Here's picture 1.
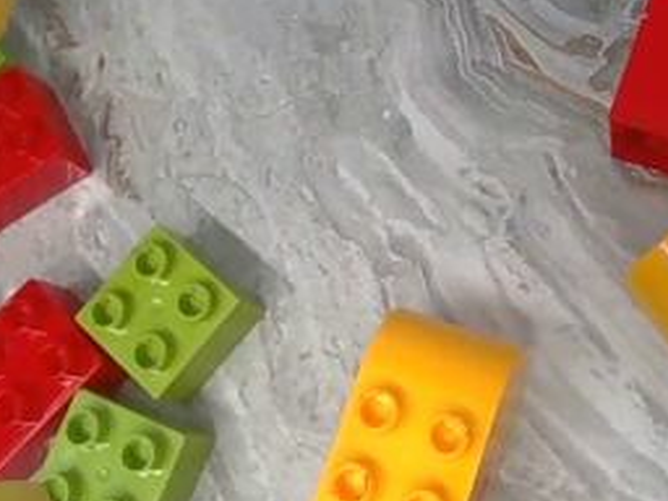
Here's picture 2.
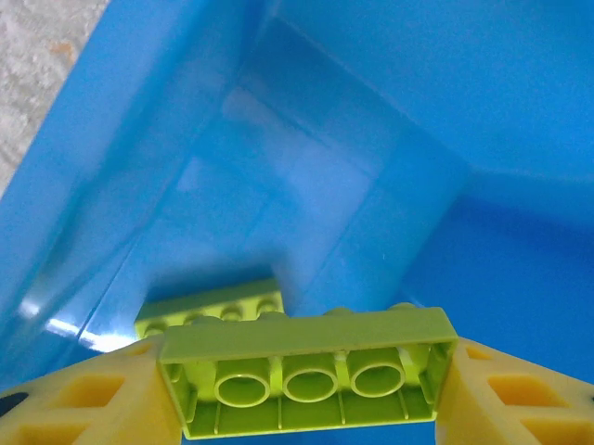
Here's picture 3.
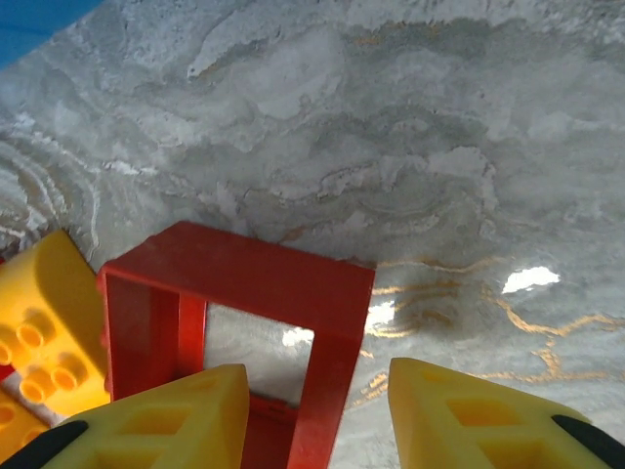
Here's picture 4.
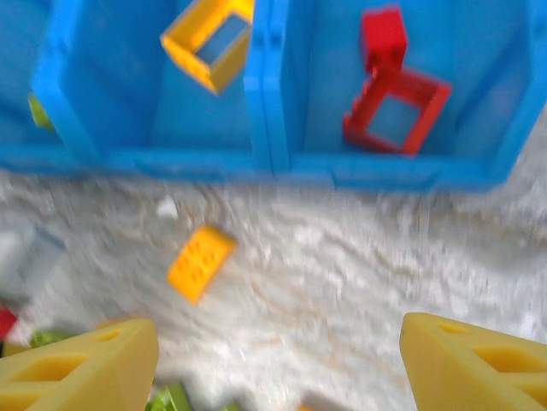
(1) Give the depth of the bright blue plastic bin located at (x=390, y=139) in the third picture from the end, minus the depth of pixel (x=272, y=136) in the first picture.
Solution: -0.106 meters.
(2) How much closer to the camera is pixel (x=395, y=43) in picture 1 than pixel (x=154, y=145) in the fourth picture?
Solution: 0.043 meters.
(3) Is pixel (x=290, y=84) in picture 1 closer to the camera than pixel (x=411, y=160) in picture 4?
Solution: No.
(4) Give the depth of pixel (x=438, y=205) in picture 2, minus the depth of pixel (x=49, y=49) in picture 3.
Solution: 0.089 meters.
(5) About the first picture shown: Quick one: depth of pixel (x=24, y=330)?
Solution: 0.267 meters.
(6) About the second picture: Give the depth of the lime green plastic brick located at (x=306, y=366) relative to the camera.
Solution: 0.076 meters.
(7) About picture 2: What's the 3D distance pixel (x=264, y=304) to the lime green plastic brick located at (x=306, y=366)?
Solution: 0.089 meters.
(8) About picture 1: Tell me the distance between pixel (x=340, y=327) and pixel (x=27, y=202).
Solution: 0.096 meters.
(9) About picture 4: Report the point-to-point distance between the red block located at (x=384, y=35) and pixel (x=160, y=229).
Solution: 0.256 meters.
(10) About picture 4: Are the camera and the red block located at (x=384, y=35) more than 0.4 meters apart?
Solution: No.
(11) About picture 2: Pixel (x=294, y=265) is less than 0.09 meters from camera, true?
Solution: No.
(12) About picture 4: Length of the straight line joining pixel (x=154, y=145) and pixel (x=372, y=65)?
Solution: 0.215 meters.
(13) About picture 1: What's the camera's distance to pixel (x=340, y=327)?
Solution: 0.269 meters.
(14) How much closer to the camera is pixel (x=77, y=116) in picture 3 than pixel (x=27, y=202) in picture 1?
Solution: 0.187 meters.
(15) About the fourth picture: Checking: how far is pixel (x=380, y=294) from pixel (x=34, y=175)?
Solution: 0.361 meters.
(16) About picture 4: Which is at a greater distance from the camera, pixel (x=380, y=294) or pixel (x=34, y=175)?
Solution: Pixel (x=34, y=175).
